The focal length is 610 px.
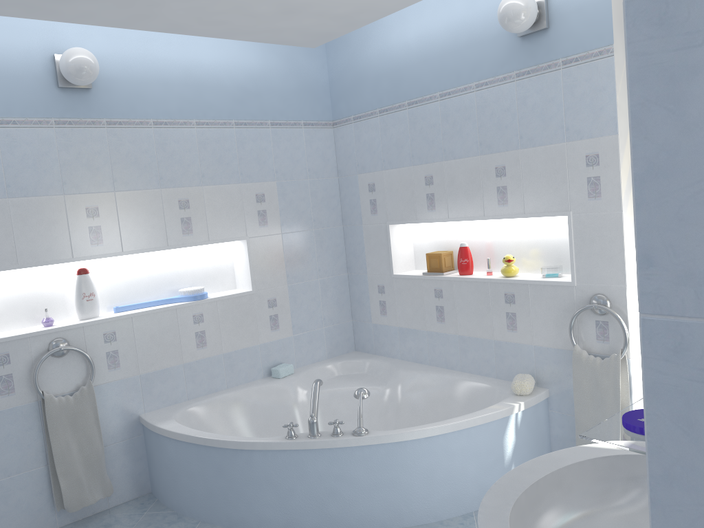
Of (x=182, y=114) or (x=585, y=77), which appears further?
(x=182, y=114)

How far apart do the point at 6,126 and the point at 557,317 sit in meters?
2.82

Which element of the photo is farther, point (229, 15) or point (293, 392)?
point (293, 392)

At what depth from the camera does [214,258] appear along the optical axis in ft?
12.5

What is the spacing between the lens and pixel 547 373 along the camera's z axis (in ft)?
10.2

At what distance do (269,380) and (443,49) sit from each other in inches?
86.1

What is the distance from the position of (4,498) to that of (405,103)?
9.68 ft

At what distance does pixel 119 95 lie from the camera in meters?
3.25

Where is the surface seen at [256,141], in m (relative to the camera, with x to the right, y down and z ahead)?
(-0.59, -0.76, 3.78)

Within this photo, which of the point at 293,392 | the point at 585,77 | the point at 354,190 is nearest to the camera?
the point at 585,77

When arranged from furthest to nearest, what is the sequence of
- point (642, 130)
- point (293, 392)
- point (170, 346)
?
point (293, 392)
point (170, 346)
point (642, 130)

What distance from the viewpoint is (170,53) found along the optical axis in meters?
3.42

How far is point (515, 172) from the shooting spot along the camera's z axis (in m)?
3.08

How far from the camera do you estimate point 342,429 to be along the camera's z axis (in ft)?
12.1

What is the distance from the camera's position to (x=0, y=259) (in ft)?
9.53

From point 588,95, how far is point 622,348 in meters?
1.15

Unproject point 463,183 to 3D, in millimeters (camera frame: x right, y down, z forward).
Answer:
(610, -444, 3350)

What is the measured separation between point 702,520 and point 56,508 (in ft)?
10.4

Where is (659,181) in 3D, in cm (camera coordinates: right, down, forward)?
(32, -9, 63)

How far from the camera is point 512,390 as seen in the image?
121 inches

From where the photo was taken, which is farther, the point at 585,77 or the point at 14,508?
the point at 14,508

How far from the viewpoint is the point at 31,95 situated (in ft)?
9.78

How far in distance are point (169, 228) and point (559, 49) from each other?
87.6 inches
